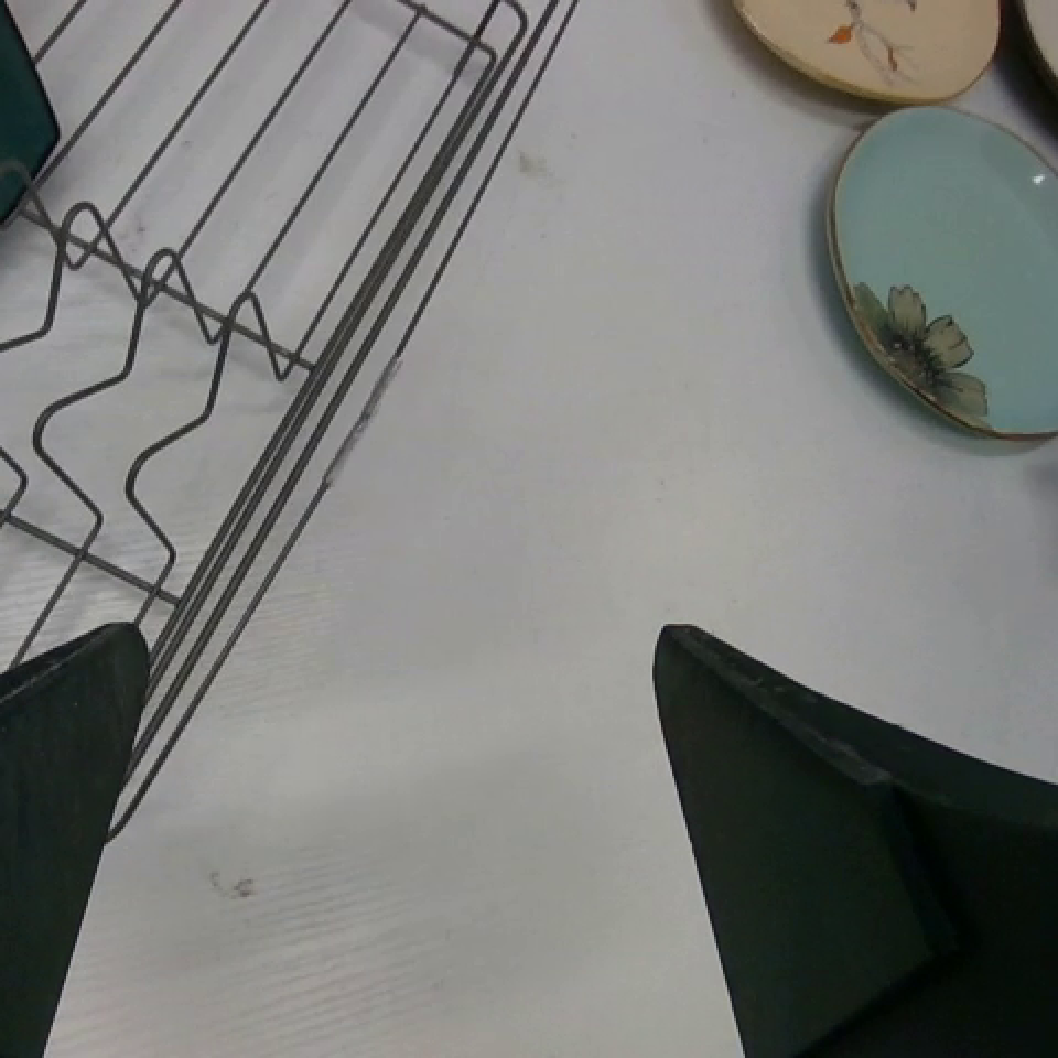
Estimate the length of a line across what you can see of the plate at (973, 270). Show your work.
True size ~ 19.6 cm
Edges: (909, 111), (1038, 435)
Size in the image = sqrt((1038 - 909)**2 + (435 - 111)**2) = 349 px
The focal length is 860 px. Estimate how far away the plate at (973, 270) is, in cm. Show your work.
Distance = focal length * true size / size in the image = 860 * 19.6 / 349 = 48.3 cm
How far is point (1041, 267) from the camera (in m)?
0.493
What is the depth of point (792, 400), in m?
0.436
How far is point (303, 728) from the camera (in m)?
0.342
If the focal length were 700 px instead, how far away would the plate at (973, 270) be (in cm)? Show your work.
Distance = focal length * true size / size in the image = 700 * 19.6 / 349 = 39.3 cm
